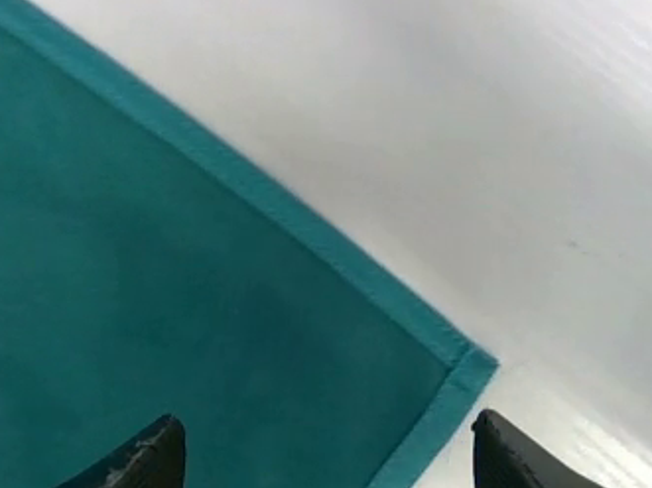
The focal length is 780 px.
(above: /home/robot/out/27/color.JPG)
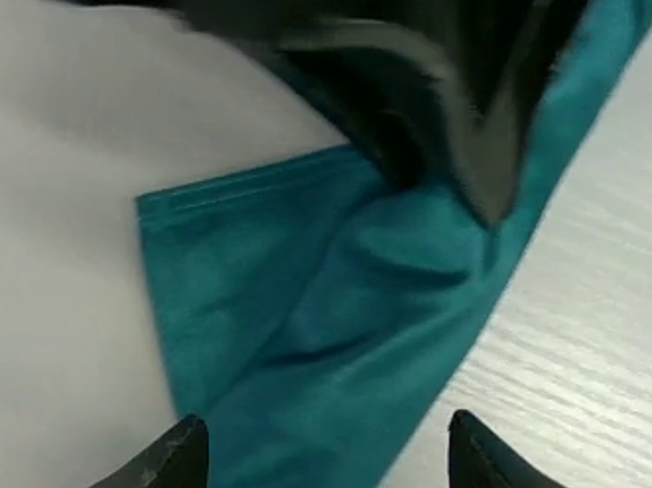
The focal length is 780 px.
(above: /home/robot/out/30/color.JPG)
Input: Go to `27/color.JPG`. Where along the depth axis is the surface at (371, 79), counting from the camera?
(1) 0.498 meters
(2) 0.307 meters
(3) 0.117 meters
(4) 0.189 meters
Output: (4)
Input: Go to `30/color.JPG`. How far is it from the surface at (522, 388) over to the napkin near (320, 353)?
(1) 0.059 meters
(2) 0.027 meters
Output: (1)
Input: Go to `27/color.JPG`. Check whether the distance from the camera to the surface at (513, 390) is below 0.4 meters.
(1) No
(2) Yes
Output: (2)
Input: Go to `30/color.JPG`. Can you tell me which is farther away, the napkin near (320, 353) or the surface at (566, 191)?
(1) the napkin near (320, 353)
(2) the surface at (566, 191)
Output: (2)
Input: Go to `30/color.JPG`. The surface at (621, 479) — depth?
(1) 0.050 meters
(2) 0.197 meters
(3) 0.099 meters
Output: (2)
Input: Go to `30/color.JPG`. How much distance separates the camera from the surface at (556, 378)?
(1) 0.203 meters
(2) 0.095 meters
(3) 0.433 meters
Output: (1)
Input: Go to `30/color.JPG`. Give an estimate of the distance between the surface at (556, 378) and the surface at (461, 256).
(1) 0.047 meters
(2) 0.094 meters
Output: (1)
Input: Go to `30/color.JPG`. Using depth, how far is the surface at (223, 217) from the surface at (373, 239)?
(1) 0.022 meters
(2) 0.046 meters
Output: (2)
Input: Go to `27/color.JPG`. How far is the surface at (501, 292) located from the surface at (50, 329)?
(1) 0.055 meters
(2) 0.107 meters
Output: (2)
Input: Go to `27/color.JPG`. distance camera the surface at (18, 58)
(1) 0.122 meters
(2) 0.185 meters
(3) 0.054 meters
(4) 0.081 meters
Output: (2)
